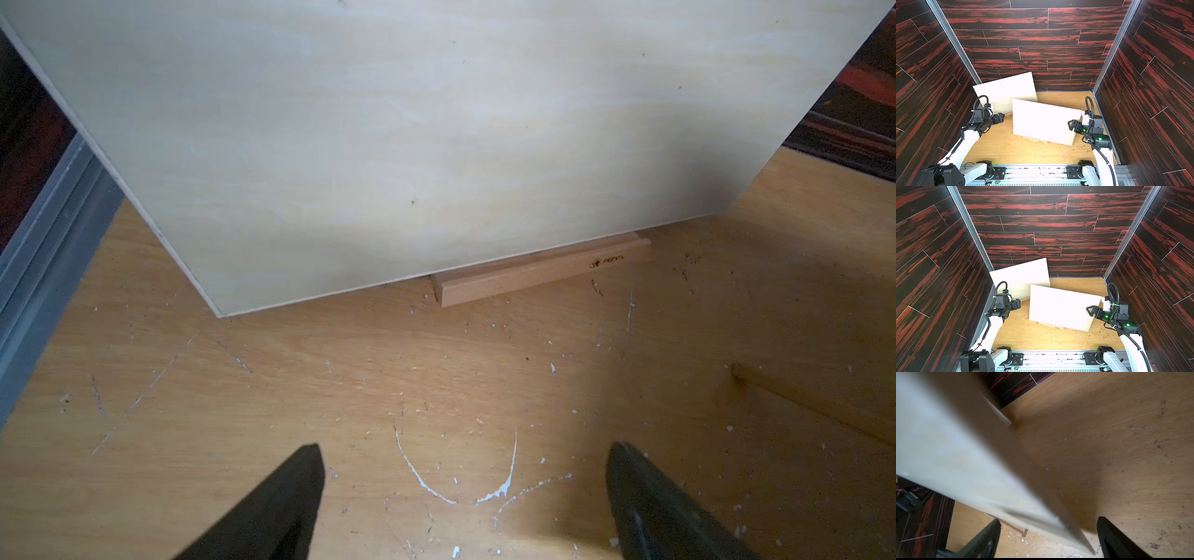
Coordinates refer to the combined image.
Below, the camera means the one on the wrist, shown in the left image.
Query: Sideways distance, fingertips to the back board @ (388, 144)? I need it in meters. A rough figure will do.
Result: For the back board @ (388, 144): 0.03 m left.
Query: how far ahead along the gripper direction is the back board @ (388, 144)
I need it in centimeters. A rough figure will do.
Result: About 10 cm, forward only.
